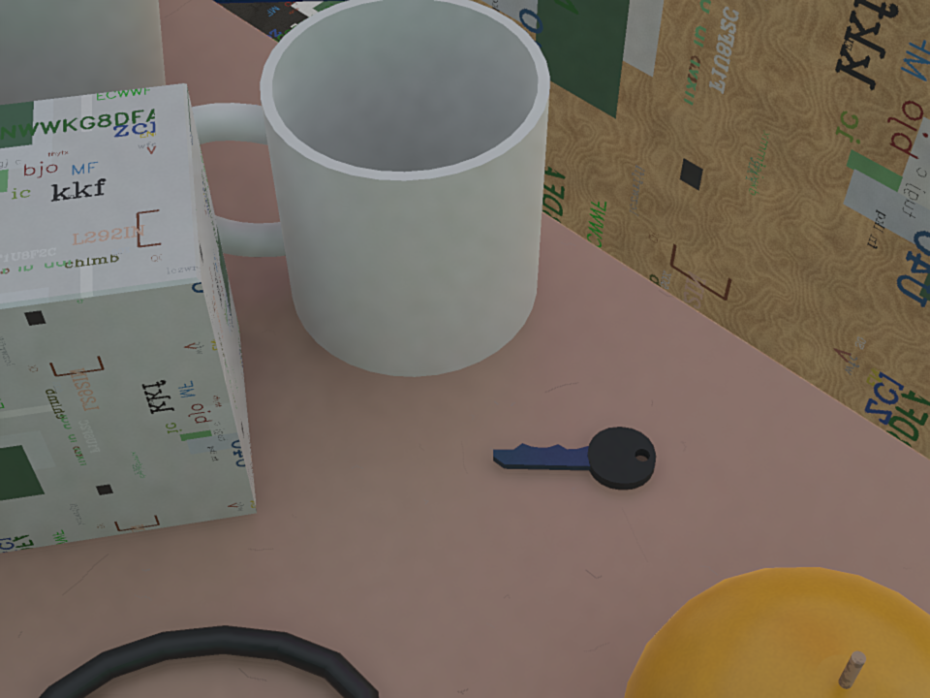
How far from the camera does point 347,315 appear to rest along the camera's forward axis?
1.147 ft

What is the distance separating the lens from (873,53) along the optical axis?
68.8 centimetres

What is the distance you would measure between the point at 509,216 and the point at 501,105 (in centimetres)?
4.8

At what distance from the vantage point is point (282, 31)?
6.430 ft

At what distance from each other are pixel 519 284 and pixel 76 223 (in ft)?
0.423

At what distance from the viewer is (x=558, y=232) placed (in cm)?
39.9

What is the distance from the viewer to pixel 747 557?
0.328 m

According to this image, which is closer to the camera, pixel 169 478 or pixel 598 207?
pixel 169 478

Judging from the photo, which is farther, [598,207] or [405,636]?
[598,207]

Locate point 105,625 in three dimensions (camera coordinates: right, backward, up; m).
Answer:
(-0.088, -0.316, -0.068)

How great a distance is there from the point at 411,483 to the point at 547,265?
0.287 feet

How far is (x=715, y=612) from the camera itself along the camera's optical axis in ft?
0.827

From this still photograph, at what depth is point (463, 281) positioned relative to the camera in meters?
0.337

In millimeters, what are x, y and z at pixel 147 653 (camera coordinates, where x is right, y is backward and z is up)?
(-75, -305, -72)

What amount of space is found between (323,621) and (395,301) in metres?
0.084

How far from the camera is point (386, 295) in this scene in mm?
337
